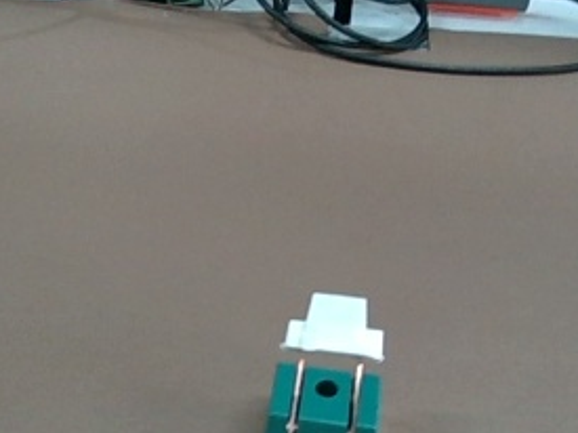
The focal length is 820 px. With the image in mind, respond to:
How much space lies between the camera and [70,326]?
39.0 cm

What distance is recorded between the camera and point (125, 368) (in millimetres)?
371

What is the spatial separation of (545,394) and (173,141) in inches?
11.00

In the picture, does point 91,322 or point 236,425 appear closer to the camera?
point 236,425

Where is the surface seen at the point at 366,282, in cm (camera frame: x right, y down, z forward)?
(4.0, 3.5, 42.7)

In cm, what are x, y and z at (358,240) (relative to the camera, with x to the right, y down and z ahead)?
(3.8, 1.4, 45.4)

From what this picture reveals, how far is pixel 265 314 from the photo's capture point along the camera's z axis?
40.4cm

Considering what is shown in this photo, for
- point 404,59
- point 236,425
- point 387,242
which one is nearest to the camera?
point 236,425

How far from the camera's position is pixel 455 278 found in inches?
17.05

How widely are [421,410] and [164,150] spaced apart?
0.810 ft

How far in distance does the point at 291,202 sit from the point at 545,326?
15.9cm

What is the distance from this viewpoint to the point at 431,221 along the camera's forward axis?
472 mm

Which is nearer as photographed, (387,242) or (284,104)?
(387,242)

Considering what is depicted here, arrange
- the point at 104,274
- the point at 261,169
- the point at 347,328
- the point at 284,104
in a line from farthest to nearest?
the point at 284,104 → the point at 261,169 → the point at 104,274 → the point at 347,328

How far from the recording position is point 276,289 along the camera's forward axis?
41.9 cm

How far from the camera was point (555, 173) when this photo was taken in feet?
1.699

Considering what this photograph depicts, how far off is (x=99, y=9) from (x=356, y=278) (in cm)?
37.9

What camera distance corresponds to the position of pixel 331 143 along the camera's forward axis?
534mm

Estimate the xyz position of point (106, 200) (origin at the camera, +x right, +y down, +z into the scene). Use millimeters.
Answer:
(-107, -9, 473)

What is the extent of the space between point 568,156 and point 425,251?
0.480ft

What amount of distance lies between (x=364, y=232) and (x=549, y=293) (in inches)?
4.09

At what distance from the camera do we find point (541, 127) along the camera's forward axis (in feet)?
1.845
